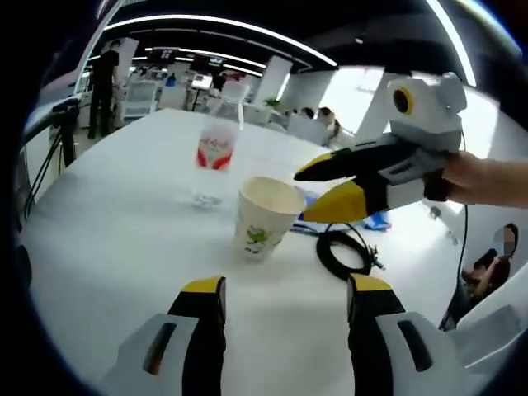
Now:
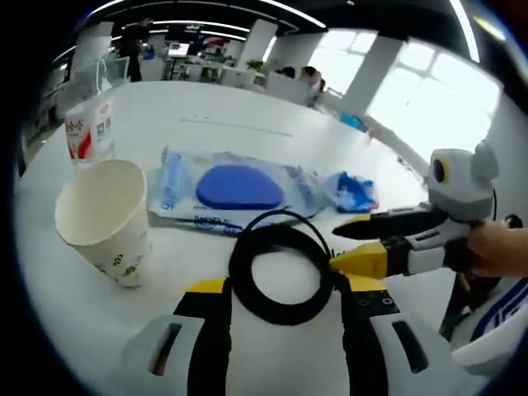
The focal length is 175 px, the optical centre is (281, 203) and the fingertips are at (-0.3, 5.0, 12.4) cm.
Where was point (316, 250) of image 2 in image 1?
[361, 248]
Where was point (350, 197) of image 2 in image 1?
[371, 219]
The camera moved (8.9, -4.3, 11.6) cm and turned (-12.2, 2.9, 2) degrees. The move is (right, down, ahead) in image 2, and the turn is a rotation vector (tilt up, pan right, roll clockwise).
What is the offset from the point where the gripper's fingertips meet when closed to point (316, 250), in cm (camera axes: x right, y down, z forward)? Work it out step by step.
In image 1: (361, 248)
Lens distortion: too large to triangulate
Depth ≈ 18.7 cm
Right of the camera ≈ 3.9 cm
Down from the camera ≈ 5.2 cm
From the fingertips = (right, down, depth) − fingertips = (3.9, 5.2, 18.7) − (-0.3, 5.0, 12.4) = (4.2, 0.2, 6.3) cm
Between the fingers? no
